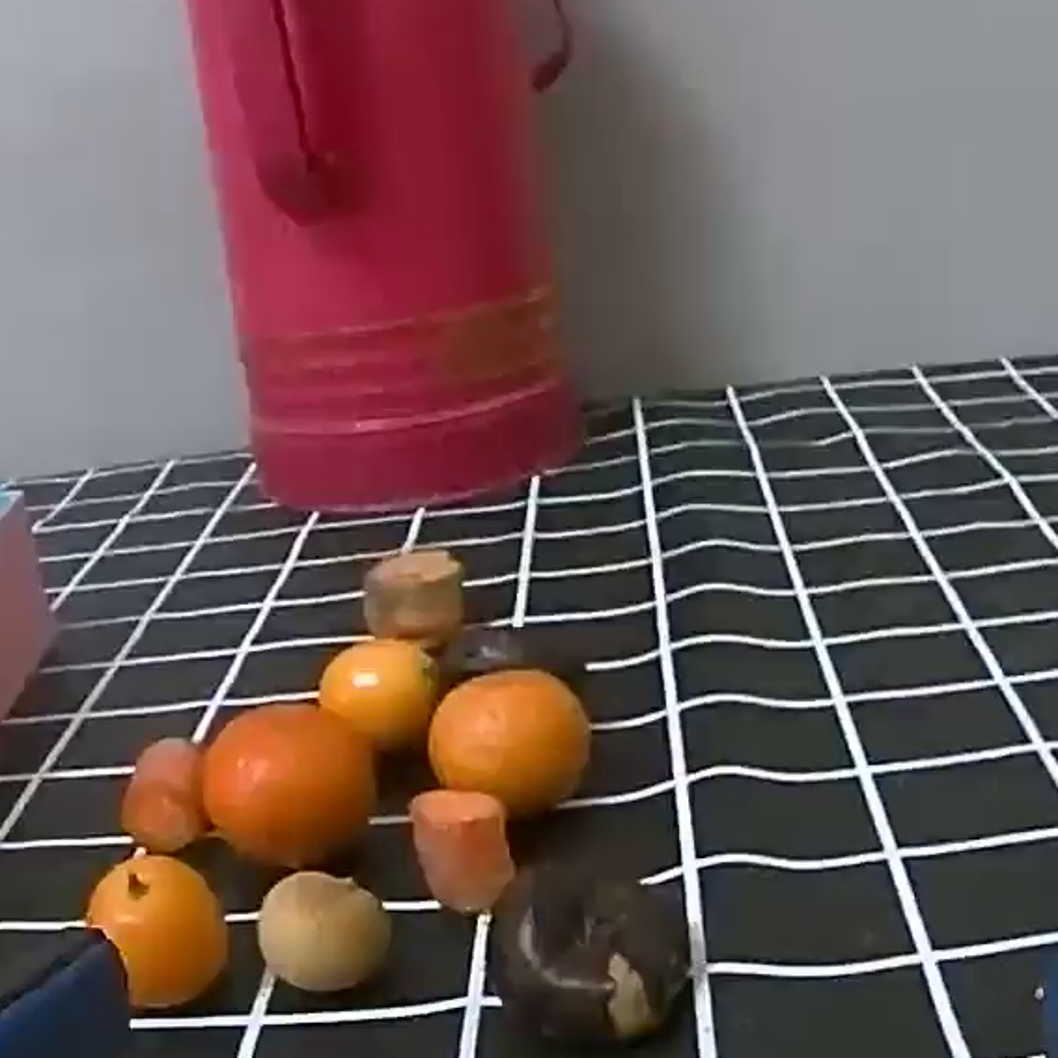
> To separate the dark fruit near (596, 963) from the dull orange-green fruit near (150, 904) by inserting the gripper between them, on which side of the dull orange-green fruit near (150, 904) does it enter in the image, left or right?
right
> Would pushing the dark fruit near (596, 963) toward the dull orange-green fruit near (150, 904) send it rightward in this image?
no
